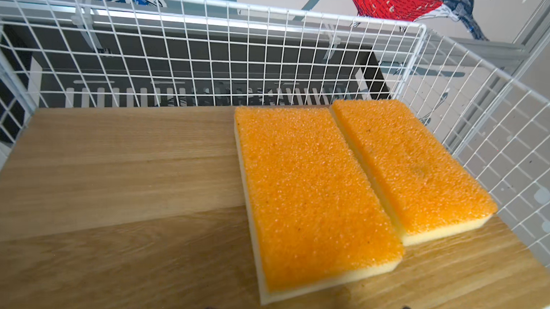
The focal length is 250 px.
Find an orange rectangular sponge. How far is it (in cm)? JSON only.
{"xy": [324, 240], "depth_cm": 11.3}
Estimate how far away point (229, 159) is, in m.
0.162
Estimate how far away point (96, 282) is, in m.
0.102
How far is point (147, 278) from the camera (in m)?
0.107
